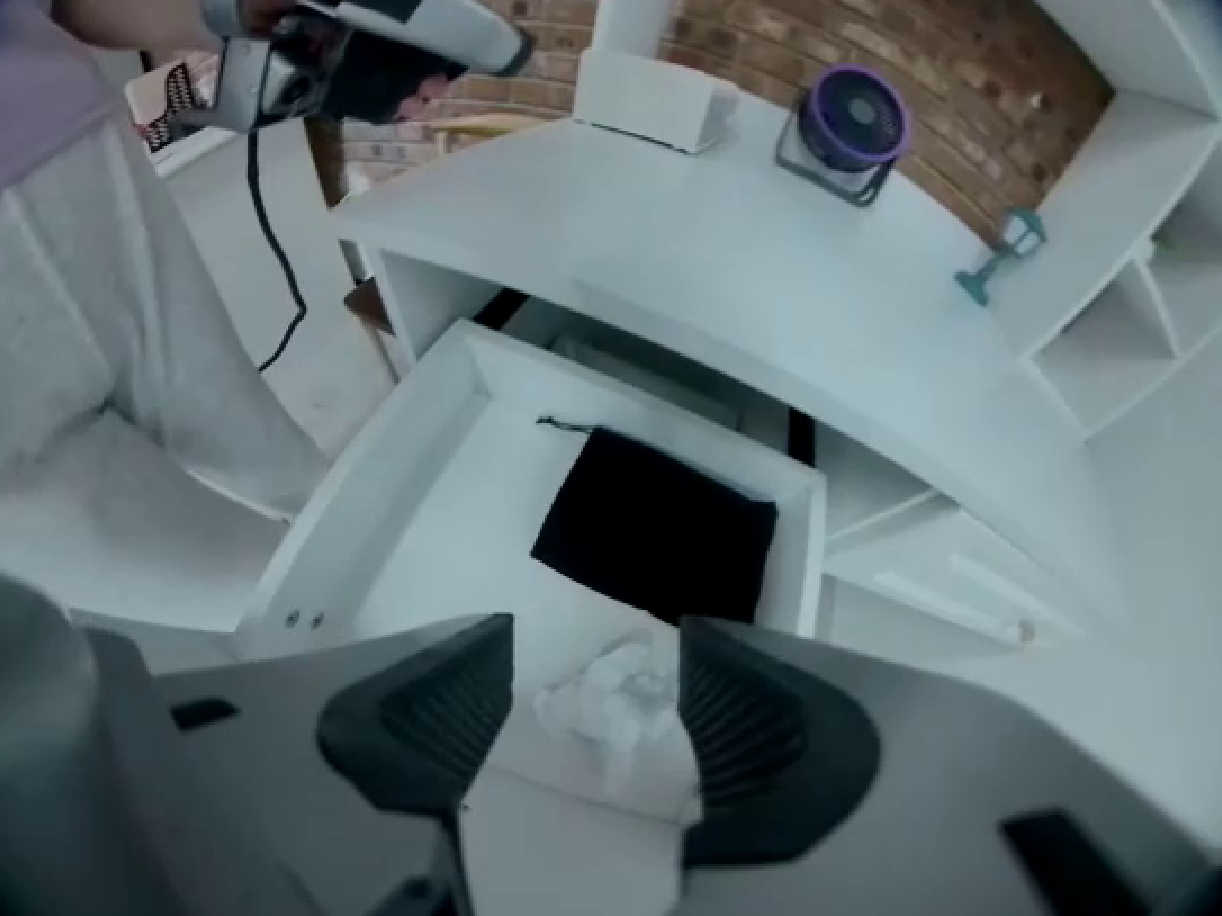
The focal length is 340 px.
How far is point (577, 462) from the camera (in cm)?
27.7
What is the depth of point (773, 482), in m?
0.264
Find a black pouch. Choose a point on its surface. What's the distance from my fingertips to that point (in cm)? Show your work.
Where the fingertips would meet: at (577, 605), depth: about 10.7 cm
Black pouch: at (638, 527), depth: about 26.8 cm
Forward = object depth - fingertip depth = 26.8 - 10.7 = 16.1 cm
Right of the fingertips: about 3.9 cm
Down from the fingertips: about 1.3 cm
Total distance = sqrt(forward^2 + right^2 + down^2) = sqrt(16.1^2 + 3.9^2 + 1.3^2) = 16.6 cm
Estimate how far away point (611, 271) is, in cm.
14.0
